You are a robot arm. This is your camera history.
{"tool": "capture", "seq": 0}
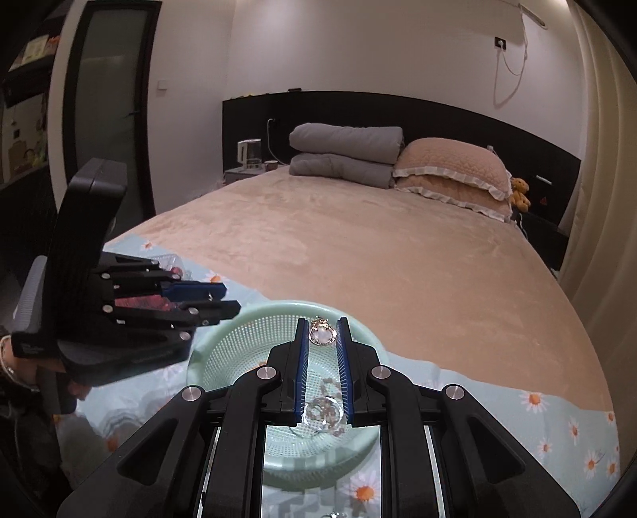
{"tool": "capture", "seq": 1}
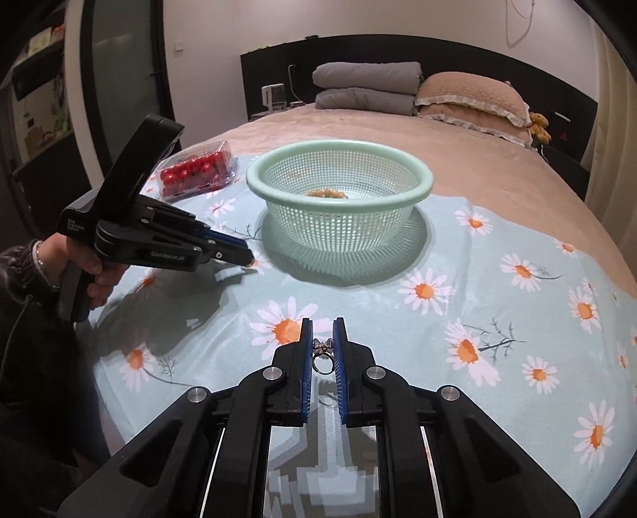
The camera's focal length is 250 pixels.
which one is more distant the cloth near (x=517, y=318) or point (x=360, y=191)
point (x=360, y=191)
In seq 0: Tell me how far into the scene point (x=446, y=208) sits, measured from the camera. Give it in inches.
40.9in
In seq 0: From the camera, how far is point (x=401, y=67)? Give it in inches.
47.5in
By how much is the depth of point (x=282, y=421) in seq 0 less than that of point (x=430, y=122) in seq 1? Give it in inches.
35.2in
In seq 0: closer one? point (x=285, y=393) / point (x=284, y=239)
point (x=285, y=393)
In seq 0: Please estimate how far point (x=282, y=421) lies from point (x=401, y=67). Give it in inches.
75.2in
